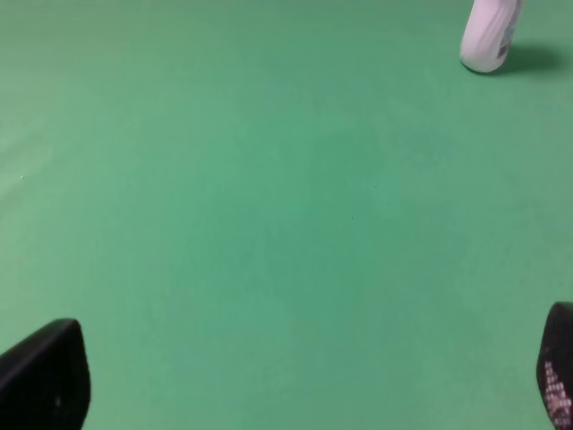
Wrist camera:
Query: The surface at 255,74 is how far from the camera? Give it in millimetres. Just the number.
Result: 482
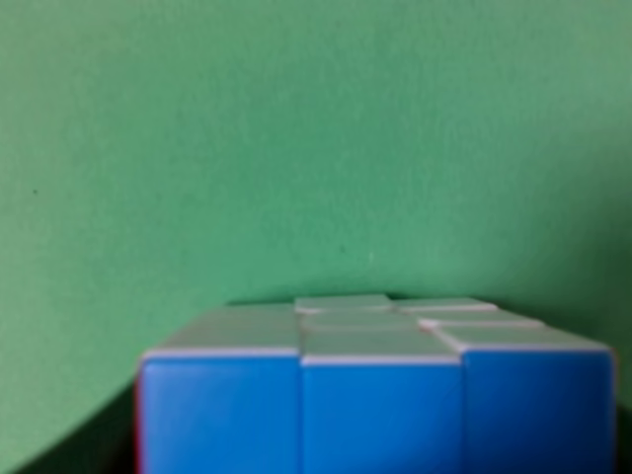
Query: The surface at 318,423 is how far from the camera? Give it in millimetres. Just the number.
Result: 72
